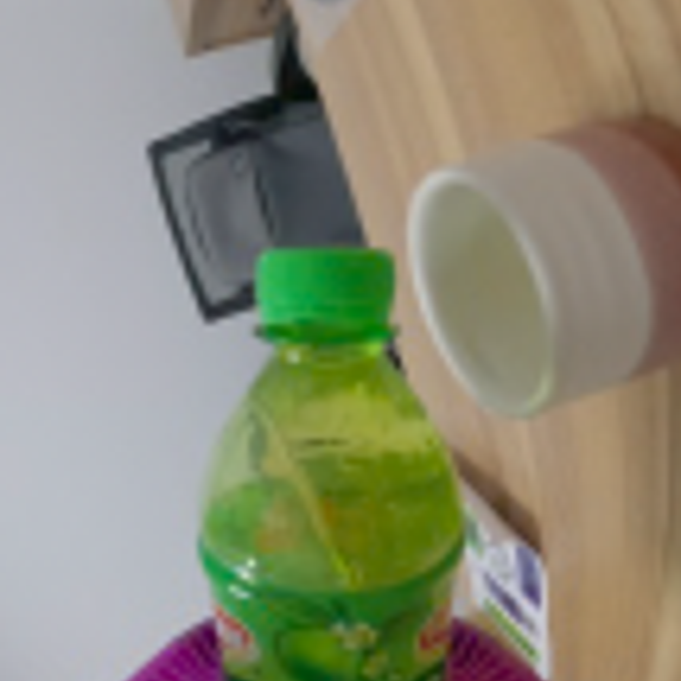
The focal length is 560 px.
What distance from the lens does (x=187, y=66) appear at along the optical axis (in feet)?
4.447

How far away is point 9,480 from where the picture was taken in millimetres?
1421

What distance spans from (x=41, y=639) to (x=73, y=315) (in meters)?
1.158

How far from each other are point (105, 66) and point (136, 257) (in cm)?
55.8

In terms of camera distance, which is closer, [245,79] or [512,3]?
[512,3]

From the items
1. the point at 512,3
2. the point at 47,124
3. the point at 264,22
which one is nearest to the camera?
the point at 512,3

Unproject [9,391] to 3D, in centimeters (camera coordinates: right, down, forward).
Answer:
(-94.3, 12.6, 138.2)

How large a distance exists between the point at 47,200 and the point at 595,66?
148.2 cm

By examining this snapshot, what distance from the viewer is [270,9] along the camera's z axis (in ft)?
3.121

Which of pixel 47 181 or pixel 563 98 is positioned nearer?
pixel 563 98

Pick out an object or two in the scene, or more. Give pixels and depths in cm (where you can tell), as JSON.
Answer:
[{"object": "table", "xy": [569, 35], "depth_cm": 17.4}, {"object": "cream cup", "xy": [525, 276]}, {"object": "bottle", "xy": [327, 575]}]

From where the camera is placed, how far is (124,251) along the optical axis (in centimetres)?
141.3

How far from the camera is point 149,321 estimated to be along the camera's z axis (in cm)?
146.6

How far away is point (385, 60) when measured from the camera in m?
0.312

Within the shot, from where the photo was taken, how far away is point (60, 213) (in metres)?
1.344

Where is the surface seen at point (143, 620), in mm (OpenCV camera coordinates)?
(-666, 930, 1616)

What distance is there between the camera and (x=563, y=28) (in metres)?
0.175

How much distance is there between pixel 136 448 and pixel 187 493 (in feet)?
0.680
